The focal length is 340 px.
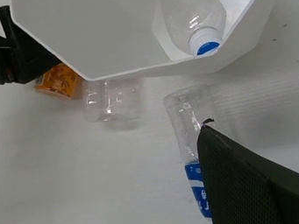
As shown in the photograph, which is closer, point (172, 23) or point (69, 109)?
point (172, 23)

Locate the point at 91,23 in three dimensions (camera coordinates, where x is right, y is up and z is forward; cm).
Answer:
(-5.9, 8.9, 34.0)

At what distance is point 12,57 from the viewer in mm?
423

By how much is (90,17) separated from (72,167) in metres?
0.31

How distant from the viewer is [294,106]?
0.46 meters

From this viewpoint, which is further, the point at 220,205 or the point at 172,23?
the point at 172,23

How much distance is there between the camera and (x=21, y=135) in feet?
1.99

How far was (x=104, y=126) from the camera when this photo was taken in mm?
552

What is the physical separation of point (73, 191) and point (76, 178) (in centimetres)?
2.5

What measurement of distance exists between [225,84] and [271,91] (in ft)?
0.20

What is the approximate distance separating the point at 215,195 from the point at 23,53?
1.191 ft

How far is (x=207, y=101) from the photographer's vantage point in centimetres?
49.7

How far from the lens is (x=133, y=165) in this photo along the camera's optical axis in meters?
0.54

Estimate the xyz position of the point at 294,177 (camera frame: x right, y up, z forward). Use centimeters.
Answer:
(3.8, -1.7, 9.6)

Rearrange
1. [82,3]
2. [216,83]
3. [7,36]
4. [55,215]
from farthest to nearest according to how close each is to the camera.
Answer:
1. [55,215]
2. [216,83]
3. [7,36]
4. [82,3]

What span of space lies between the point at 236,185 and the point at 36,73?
0.39 metres

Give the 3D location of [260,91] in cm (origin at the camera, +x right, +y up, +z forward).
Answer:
(14.6, 2.8, 47.3)

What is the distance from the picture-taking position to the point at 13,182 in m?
0.62

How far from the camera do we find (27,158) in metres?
0.60

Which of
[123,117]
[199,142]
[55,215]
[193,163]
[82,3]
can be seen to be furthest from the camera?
[55,215]

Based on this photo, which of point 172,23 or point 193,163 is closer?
point 193,163

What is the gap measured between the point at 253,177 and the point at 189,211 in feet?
1.42

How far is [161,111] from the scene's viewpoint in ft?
1.70
